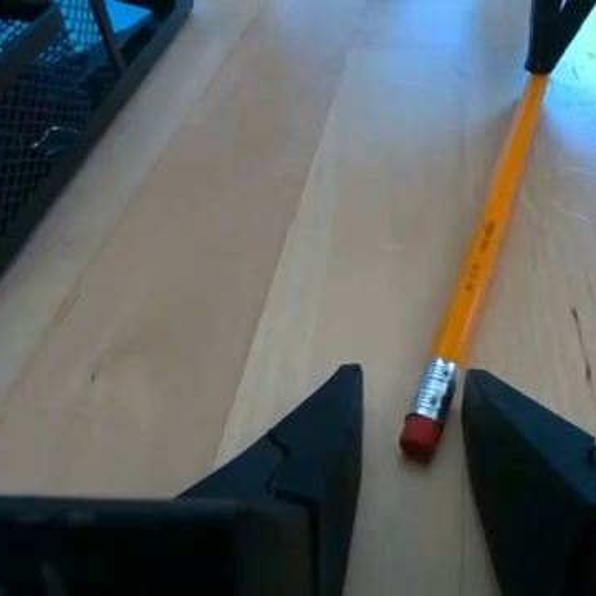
[INFO] the organizer located at (5, 81) side-to-side offset: 10.4cm left.
[INFO] the organizer located at (5, 81) range from camera: 14.1cm.
[INFO] the pencil located at (424, 422) separation from fingertips: 1.7cm.
